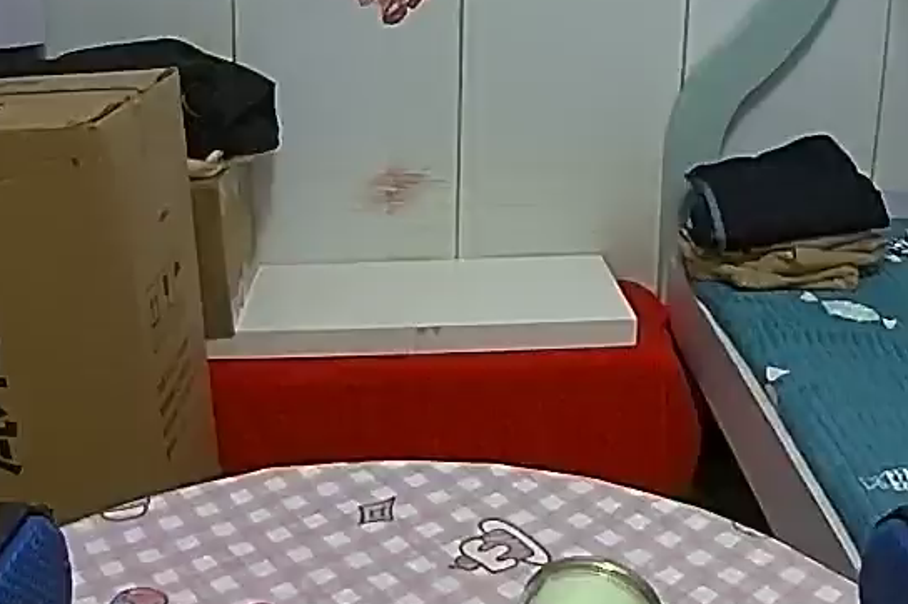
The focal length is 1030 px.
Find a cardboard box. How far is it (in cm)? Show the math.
Location: (229, 182)
Edge pixels: (227, 159), (241, 305)
Span in pixels = sqrt((241 - 227)**2 + (305 - 159)**2) = 147 px
True span ~ 23.7 cm
Distance from the camera = focal length * true span / span in pixels = 1030 * 23.7 / 147 = 166.1 cm
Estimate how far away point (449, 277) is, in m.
1.795
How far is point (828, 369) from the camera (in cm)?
135.3
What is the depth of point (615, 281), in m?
1.757
